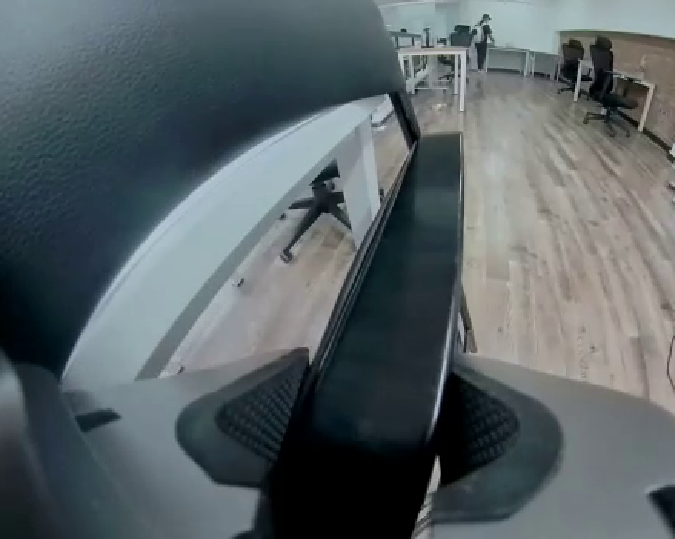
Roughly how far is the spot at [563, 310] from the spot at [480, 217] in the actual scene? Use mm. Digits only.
633
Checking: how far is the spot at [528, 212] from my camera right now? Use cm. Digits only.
102.6
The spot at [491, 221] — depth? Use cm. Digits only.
105.4
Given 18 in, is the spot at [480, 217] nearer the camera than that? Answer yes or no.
no
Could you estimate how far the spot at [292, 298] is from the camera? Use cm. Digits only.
110.2
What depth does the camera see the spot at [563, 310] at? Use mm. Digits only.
679
